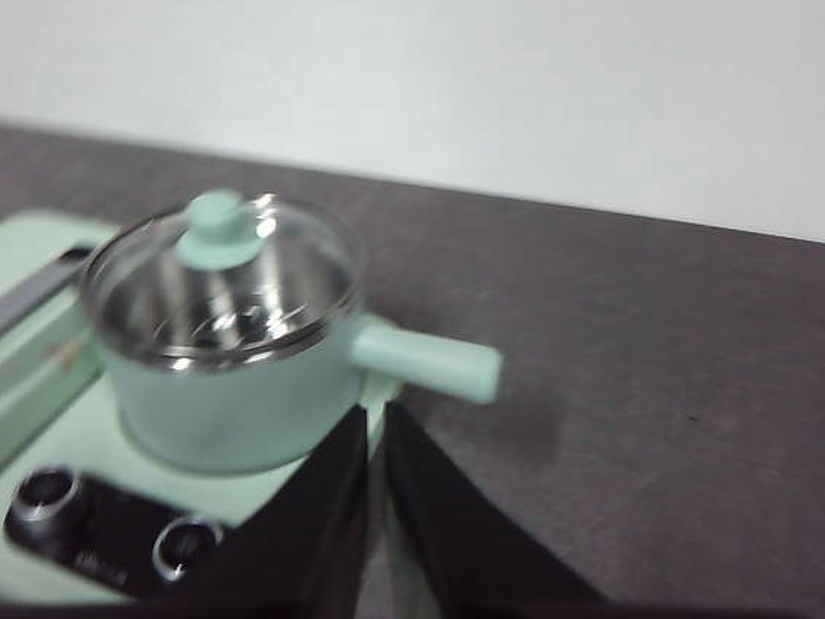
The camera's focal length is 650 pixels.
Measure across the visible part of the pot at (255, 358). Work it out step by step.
Physical span ≈ 15.6 cm
Edges: (208, 191), (288, 460)
Span in pixels = √((288 - 208)² + (460 - 191)²) = 281 px
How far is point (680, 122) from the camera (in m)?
0.642
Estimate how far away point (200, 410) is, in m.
0.335
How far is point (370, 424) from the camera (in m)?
0.397
